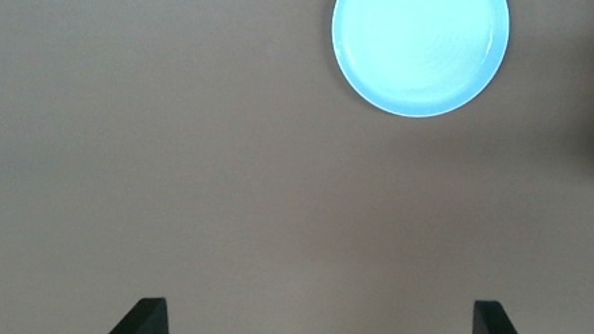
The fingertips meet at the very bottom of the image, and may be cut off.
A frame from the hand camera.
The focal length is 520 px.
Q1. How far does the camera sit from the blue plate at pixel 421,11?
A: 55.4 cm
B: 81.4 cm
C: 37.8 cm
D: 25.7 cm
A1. A

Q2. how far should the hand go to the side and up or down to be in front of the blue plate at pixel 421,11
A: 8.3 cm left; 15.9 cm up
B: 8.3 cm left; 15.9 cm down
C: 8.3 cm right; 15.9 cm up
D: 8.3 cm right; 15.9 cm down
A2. C

